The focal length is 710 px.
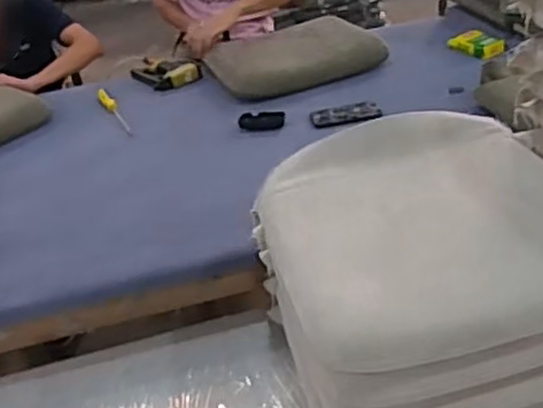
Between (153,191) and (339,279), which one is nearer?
(339,279)

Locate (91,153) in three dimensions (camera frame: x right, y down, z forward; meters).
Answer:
(-0.426, -0.120, 1.692)

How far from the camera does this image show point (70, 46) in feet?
7.128

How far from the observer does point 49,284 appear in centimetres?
136.7

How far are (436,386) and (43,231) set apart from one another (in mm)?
897

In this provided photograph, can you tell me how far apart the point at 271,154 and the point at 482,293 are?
853 millimetres

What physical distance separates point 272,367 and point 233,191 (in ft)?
1.398

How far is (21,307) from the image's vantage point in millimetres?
1359

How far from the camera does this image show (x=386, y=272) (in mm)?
818

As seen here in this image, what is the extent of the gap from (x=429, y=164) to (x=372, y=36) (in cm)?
93.1

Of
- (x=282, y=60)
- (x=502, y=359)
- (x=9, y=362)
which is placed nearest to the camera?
(x=502, y=359)

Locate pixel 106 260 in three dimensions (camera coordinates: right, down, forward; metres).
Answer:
(-0.317, 0.108, 1.381)

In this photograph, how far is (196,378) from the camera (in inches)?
47.85

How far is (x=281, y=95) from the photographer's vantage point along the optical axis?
1.799 meters

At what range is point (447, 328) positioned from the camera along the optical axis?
31.10 inches

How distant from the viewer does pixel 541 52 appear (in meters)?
1.047

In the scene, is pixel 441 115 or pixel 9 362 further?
pixel 9 362

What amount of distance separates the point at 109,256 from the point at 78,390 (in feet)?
0.881

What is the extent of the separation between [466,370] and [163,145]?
1047 mm

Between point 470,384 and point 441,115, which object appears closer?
point 470,384

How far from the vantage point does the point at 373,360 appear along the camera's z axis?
2.615 feet

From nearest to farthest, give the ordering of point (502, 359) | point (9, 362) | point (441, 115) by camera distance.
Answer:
point (502, 359), point (441, 115), point (9, 362)

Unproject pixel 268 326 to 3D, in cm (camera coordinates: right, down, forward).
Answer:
(-0.6, 22.1, 129.0)
